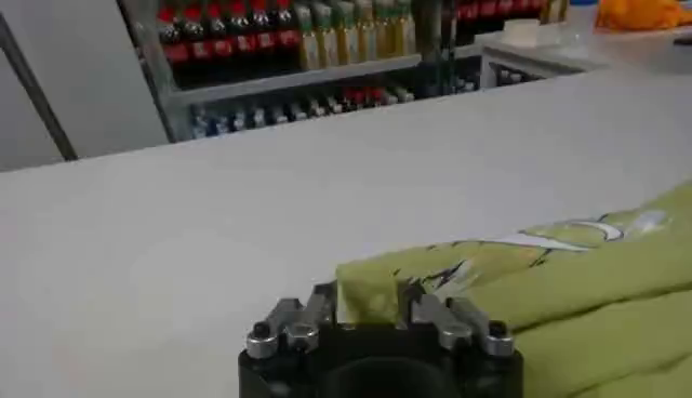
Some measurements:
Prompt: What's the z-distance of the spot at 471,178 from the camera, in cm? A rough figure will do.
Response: ~39 cm.

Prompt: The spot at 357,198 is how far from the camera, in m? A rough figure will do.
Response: ~0.39 m.

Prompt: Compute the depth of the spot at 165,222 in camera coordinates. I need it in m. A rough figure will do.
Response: ~0.38 m.

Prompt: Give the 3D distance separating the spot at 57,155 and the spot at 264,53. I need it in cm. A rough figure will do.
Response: ~125 cm.

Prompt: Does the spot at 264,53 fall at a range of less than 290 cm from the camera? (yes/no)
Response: Yes.

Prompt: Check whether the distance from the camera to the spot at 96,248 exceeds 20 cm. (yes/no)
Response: Yes.

